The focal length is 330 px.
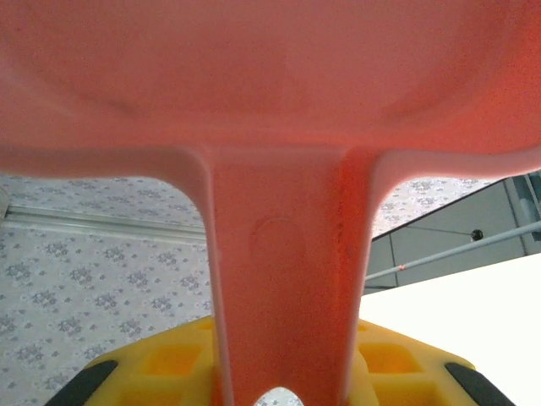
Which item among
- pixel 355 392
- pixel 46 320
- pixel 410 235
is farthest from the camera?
pixel 410 235

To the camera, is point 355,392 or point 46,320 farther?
point 46,320

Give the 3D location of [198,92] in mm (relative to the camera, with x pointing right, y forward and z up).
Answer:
(-18, 78, 26)

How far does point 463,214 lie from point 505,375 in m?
1.68

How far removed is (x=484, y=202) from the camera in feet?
7.77

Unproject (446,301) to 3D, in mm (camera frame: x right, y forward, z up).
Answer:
(834, 1595, -475)

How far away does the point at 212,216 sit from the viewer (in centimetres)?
5.2

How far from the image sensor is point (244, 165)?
52 mm

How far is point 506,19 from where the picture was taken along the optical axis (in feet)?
0.26

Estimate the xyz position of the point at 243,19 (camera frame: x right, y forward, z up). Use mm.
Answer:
(-7, 75, 42)

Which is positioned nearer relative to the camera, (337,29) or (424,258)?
(337,29)

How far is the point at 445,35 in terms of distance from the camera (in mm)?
79

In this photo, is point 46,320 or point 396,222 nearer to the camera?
point 46,320

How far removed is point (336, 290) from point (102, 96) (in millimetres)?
68

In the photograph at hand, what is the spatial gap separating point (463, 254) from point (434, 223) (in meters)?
0.48

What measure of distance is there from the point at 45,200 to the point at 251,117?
83.9cm

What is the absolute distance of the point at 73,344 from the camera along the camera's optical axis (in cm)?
73.4

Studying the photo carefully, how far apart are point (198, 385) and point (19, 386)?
875mm

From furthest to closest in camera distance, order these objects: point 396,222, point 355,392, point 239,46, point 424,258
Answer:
point 424,258 > point 396,222 > point 239,46 > point 355,392

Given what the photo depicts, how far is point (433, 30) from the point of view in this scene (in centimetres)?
7.9

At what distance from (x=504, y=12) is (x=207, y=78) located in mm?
72

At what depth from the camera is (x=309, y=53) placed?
7.8 cm

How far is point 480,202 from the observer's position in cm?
239.9
